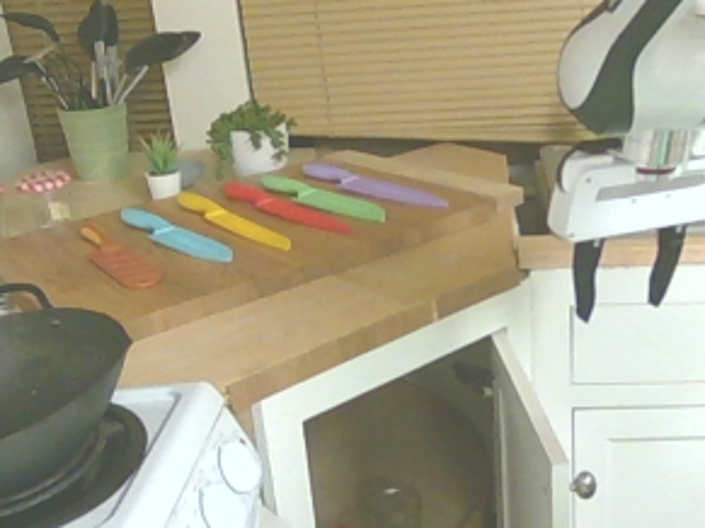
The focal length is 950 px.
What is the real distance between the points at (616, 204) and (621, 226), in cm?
2.7
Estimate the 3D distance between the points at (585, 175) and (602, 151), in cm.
3.4
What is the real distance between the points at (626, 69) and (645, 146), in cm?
16.3
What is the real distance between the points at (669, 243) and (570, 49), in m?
0.290
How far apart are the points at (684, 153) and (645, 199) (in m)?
0.062
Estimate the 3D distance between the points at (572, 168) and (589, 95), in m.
0.140
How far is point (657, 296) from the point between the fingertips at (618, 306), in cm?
4.4
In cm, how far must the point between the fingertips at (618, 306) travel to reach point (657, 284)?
4.8
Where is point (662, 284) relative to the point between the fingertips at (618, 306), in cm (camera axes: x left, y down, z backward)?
-4.7, -2.3, 0.1
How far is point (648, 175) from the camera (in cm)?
92.4
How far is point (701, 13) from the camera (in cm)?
81.0
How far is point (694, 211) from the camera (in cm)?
98.5
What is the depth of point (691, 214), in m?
0.985
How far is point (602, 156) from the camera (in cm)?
91.8
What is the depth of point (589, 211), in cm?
92.2
